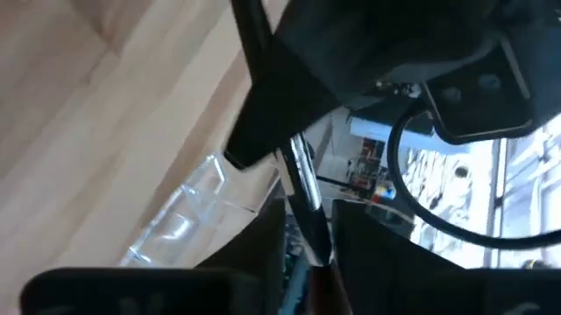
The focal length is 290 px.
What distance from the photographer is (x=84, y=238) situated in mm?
178

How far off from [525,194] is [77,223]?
4383 mm

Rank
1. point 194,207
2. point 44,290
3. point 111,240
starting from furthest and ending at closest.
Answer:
point 194,207
point 111,240
point 44,290

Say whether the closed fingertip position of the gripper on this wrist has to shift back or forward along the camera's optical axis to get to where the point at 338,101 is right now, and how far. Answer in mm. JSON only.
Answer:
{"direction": "back", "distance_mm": 28}

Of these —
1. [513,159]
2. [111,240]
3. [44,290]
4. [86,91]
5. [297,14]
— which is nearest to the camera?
[44,290]

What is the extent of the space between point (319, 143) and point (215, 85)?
4007 millimetres

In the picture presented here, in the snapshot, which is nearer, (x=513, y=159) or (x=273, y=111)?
(x=273, y=111)

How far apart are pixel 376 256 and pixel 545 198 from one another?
4.250 meters

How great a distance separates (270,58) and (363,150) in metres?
4.343

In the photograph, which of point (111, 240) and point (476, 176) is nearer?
point (111, 240)

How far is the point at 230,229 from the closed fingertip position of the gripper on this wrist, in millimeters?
285

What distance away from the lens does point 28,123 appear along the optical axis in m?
0.135

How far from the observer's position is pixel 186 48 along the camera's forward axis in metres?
0.220

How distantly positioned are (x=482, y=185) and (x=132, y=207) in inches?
177.10

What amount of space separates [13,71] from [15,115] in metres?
0.020

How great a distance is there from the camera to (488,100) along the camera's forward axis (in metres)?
0.128

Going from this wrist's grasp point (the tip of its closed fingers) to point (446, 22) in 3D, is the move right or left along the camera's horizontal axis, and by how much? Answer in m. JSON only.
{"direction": "right", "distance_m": 0.036}

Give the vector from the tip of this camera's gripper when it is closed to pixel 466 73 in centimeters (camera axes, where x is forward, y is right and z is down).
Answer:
(2.2, 7.6, -5.8)

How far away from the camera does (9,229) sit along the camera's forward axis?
0.138 meters

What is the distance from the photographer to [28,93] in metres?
0.132

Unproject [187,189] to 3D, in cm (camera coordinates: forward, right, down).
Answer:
(26.4, -8.7, 2.9)

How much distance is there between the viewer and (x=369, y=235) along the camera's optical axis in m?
0.073

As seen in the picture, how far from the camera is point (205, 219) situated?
308 millimetres

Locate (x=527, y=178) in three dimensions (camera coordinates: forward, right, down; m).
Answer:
(3.391, 2.979, 0.247)

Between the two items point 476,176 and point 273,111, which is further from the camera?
point 476,176

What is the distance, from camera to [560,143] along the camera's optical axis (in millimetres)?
3229

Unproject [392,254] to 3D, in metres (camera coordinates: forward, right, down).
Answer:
(0.063, 0.025, 0.021)
